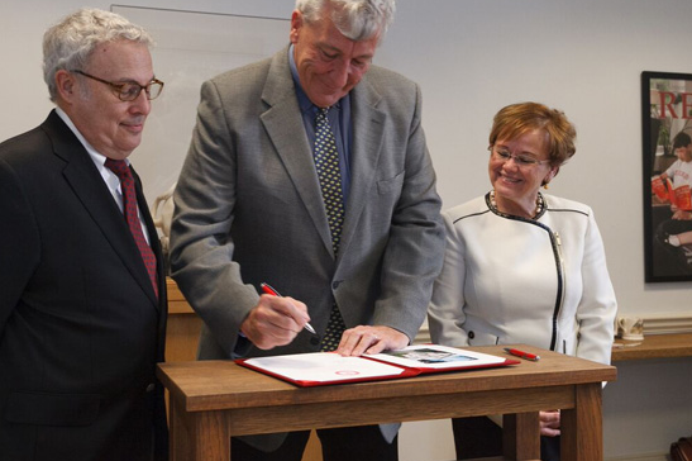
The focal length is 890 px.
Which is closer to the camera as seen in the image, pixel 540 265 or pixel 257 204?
pixel 257 204

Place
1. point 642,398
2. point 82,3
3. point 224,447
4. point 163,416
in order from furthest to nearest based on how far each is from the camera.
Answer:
point 642,398
point 82,3
point 163,416
point 224,447

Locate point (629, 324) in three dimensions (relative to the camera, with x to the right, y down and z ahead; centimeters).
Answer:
(133, 44, 424)

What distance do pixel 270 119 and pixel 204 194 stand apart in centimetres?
22

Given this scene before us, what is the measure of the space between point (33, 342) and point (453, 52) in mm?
2841

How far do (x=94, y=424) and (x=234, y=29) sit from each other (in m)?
2.35

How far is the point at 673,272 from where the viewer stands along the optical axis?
176 inches

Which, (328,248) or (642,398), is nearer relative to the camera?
(328,248)

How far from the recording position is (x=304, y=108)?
198 centimetres

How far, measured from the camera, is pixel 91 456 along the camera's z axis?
66.5 inches

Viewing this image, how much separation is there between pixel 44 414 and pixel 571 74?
131 inches

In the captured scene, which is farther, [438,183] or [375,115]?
[438,183]

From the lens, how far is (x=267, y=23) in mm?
3754

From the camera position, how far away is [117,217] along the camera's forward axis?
1.77 metres

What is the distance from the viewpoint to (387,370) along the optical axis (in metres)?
1.55

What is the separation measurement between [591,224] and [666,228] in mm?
2049

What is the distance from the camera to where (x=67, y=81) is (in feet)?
6.03

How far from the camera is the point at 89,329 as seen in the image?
5.54 feet

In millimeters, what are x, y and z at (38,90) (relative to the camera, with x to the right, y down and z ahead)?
(-1212, -551, 3434)

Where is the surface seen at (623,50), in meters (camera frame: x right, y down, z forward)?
(1.36, -0.89, 4.40)

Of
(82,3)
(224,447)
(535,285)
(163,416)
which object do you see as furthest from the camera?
(82,3)

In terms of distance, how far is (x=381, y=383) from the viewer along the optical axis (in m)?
1.49

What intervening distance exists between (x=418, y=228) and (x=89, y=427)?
2.73 ft
